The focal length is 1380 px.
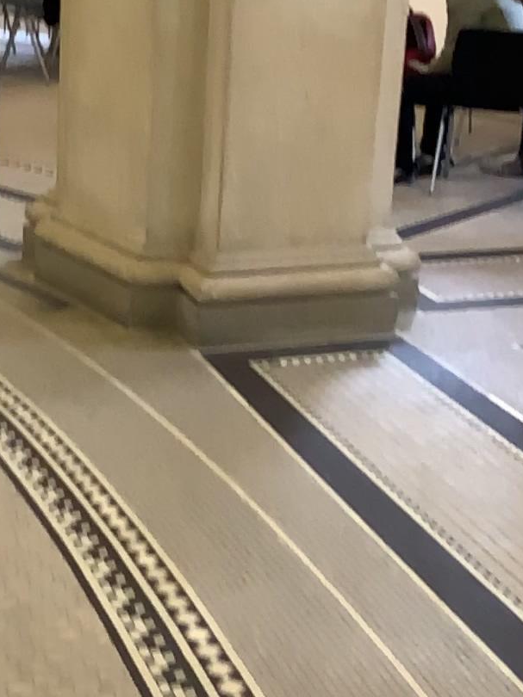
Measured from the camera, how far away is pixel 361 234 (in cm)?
456

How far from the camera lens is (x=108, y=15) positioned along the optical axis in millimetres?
4530

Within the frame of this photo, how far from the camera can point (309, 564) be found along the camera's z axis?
125 inches

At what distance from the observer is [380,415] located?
13.2 feet

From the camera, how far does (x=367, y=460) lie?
3.72 meters

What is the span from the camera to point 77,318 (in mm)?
4632

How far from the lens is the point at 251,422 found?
3939 mm

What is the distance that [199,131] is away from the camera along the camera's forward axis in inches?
175

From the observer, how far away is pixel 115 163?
15.2 ft
